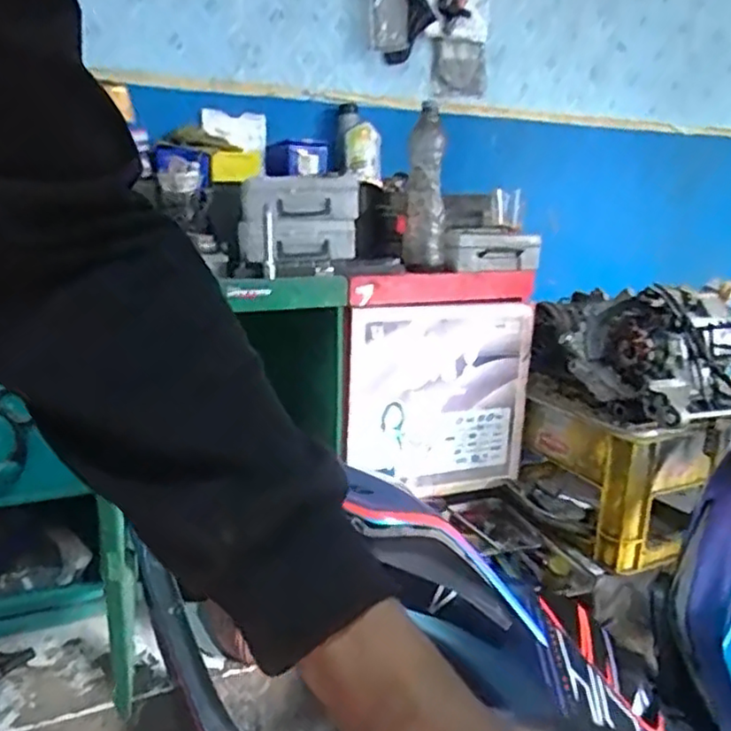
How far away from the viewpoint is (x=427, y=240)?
3.766ft

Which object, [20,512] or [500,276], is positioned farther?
[500,276]

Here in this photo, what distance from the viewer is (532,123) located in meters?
1.548

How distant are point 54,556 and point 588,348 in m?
0.967

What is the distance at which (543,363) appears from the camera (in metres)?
1.496

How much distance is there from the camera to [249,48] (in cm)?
127.6

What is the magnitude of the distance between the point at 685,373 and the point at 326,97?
2.892 ft

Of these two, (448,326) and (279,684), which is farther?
(448,326)

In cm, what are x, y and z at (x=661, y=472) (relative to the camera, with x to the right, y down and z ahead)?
(53.9, 19.4, 119.7)

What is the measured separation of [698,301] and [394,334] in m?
0.556

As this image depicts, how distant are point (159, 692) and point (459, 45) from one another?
4.306 feet

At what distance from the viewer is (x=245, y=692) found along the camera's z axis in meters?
0.941

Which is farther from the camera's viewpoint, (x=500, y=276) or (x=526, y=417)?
(x=526, y=417)

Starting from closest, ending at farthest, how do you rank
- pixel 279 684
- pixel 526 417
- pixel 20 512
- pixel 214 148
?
pixel 279 684
pixel 20 512
pixel 214 148
pixel 526 417

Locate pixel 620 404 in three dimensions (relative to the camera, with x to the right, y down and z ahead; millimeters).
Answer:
(459, 71, 1184)

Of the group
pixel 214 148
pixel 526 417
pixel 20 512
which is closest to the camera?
pixel 20 512

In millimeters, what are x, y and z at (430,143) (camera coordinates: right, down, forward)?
(108, -369, 1096)

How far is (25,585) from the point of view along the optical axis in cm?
103.3

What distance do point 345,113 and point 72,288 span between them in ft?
3.885

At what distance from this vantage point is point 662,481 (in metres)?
1.202

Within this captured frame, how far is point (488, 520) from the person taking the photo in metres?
1.294

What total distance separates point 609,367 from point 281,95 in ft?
2.712

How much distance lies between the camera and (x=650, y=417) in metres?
1.145
